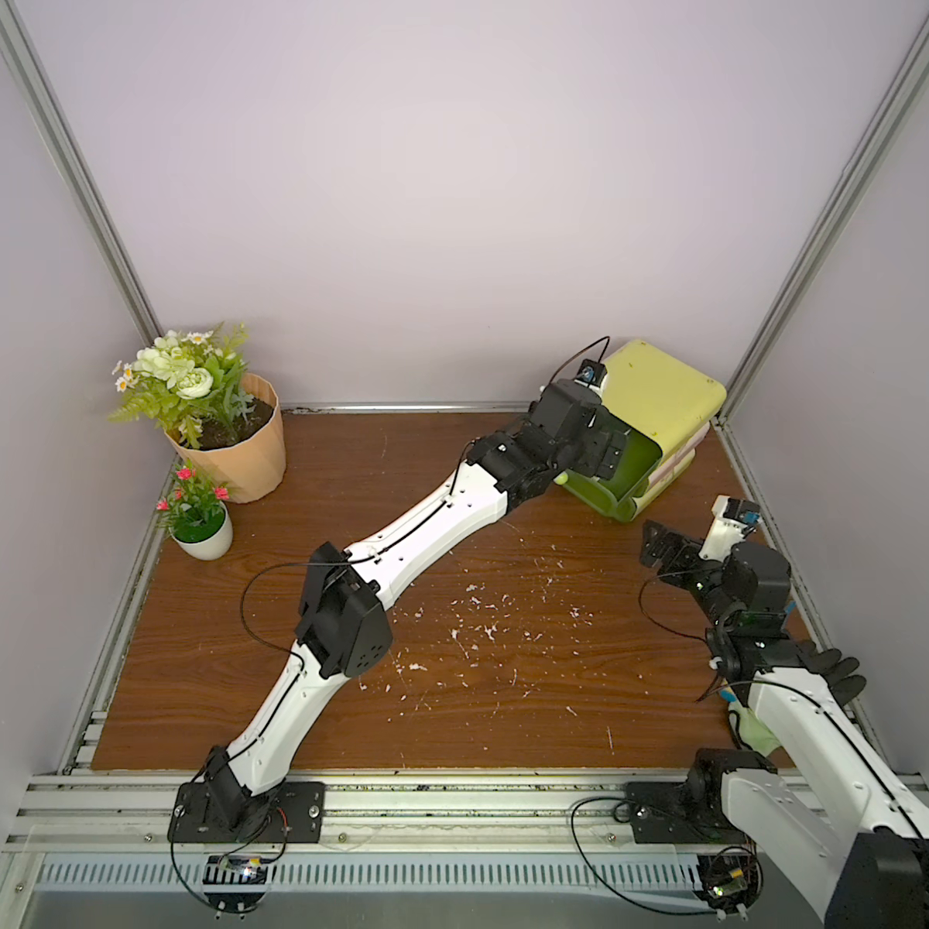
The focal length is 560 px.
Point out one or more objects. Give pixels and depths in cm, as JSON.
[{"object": "small white flower pot", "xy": [214, 546], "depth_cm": 94.9}, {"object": "pink flowers small plant", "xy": [194, 510], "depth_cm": 95.4}, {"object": "white flowers green plant", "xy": [194, 384], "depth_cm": 84.4}]
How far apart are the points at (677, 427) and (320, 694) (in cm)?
67.6
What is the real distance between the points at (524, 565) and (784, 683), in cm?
47.6
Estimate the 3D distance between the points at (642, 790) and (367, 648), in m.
0.48
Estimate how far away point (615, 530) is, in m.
1.04
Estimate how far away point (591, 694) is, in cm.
85.1
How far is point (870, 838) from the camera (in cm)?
40.8
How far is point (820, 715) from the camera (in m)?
0.52
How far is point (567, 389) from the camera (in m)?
0.65
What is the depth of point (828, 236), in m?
0.92
